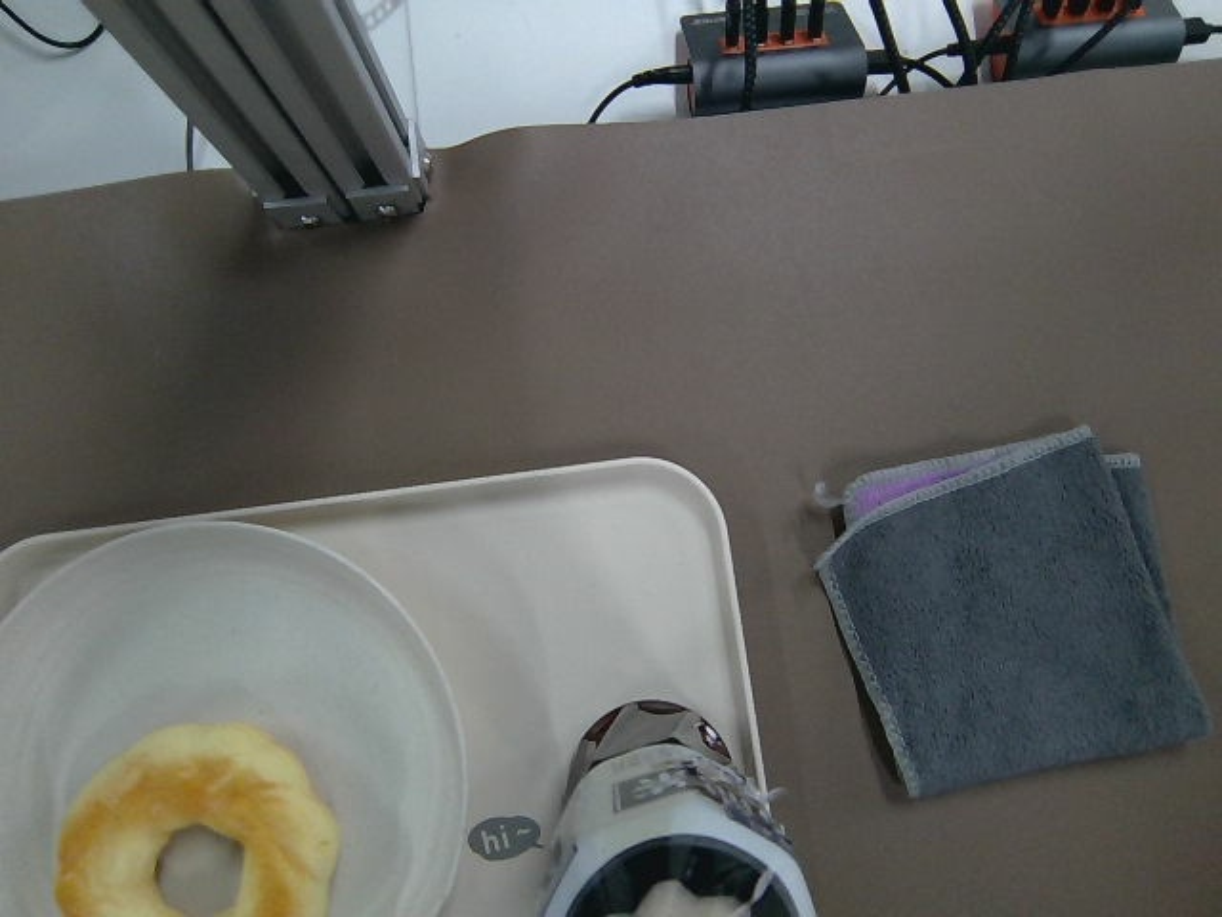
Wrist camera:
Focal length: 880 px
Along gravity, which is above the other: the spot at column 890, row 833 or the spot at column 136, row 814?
the spot at column 136, row 814
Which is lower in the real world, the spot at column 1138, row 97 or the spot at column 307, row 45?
the spot at column 1138, row 97
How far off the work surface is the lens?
0.367m
